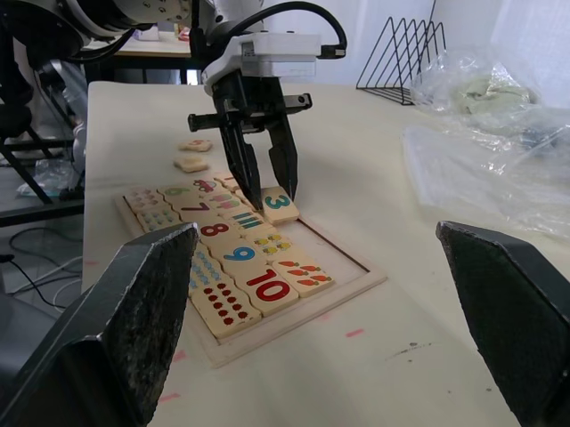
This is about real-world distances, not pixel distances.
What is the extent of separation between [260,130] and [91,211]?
6.28 inches

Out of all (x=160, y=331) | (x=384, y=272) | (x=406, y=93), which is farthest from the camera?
(x=406, y=93)

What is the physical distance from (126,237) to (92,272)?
0.039 meters

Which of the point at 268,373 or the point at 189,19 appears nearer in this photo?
the point at 268,373

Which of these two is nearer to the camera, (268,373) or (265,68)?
(268,373)

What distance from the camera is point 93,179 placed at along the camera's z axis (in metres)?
0.339

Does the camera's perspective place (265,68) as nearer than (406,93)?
Yes

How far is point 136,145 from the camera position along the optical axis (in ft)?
1.392

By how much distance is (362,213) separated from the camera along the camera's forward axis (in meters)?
0.313

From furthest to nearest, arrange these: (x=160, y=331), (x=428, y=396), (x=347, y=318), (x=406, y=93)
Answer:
1. (x=406, y=93)
2. (x=347, y=318)
3. (x=428, y=396)
4. (x=160, y=331)

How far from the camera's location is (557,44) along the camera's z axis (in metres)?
0.682

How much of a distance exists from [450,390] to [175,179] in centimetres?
29.1

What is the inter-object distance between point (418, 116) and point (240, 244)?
1.784 feet

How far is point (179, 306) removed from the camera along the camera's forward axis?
3.45 inches

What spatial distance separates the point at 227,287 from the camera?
0.212 metres

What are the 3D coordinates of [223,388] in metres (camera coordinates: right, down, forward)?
(-0.028, 0.083, 0.160)

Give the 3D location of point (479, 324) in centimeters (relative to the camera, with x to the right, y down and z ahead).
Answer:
(4.7, 2.7, 8.2)

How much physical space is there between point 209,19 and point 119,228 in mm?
180

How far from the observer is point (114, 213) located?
0.285m

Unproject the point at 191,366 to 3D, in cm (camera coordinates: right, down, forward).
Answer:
(-4.5, 7.6, 16.8)

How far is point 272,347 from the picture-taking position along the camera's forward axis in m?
0.182

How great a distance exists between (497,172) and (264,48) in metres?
0.327

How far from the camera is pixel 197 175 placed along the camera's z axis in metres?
0.362
